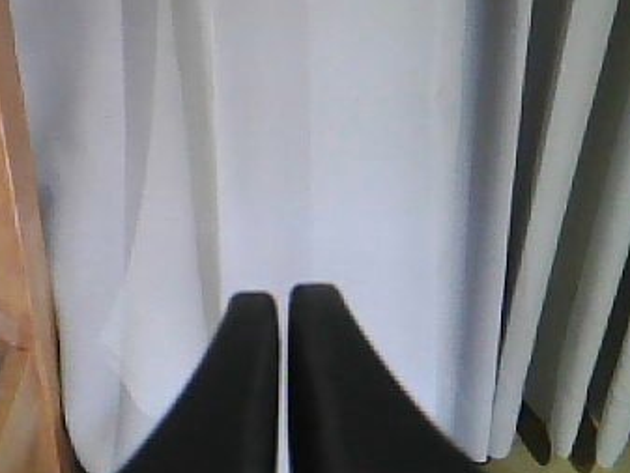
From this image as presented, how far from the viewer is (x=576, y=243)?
1140 mm

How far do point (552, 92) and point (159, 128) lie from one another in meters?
0.41

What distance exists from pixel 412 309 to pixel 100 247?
32.0 centimetres

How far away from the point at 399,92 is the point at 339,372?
2.527 feet

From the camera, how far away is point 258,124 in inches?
32.85

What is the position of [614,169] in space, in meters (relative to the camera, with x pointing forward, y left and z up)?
(1.047, -0.332, 0.076)

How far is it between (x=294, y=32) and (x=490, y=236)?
375mm

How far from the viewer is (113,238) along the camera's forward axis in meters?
0.92

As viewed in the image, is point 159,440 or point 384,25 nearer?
point 159,440

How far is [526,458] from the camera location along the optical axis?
52.77 inches

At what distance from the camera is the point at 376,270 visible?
939 millimetres

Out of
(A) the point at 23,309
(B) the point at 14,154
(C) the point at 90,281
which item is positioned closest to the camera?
(B) the point at 14,154

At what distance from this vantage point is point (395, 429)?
0.09 metres

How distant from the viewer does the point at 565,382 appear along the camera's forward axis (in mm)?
1231

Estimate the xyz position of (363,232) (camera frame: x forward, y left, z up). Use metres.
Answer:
(0.919, -0.048, 0.004)

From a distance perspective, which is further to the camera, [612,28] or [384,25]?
[612,28]

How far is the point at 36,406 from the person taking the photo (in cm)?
91.7

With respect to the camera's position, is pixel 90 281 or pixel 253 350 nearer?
pixel 253 350

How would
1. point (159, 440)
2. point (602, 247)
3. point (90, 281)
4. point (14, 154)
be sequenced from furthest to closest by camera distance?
point (602, 247), point (90, 281), point (14, 154), point (159, 440)

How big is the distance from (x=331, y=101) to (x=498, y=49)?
199 mm

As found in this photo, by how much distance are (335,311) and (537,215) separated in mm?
974

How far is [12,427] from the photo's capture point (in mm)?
832

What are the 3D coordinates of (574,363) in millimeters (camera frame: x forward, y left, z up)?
(1207, -324, -156)
